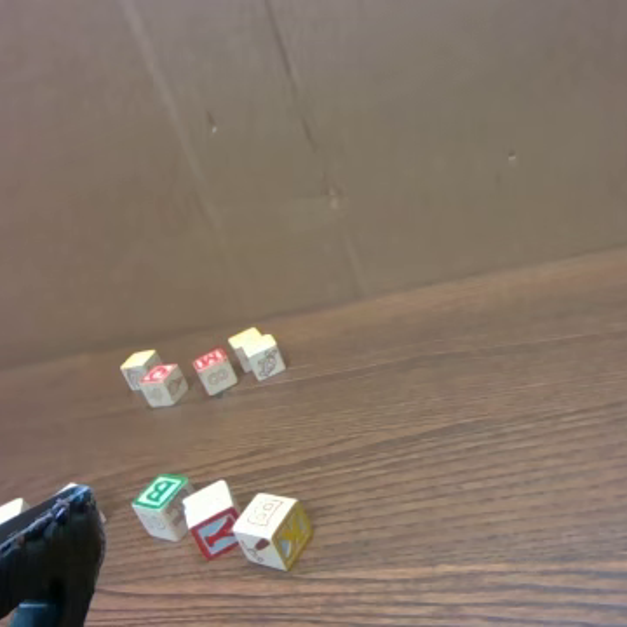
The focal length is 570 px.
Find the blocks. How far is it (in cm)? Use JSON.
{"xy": [211, 519], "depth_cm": 34.8}
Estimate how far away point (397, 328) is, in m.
0.565
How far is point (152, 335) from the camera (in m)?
0.742
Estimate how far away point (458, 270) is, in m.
0.624
